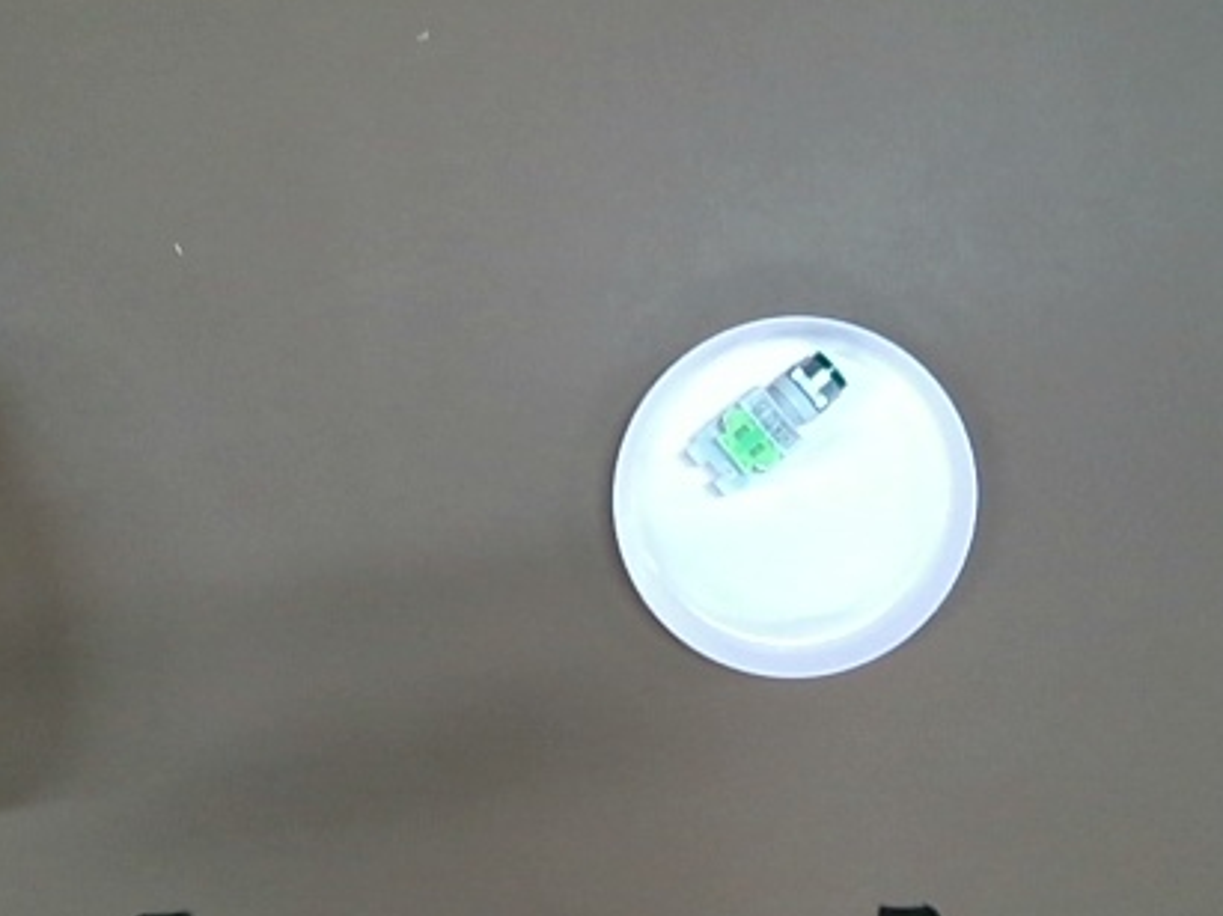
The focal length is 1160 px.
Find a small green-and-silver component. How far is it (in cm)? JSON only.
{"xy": [748, 435], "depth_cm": 57.0}
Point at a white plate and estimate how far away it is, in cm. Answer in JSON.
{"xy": [801, 575], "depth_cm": 60.3}
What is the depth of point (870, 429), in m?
0.594
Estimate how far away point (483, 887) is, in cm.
62.9
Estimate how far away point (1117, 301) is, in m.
0.584
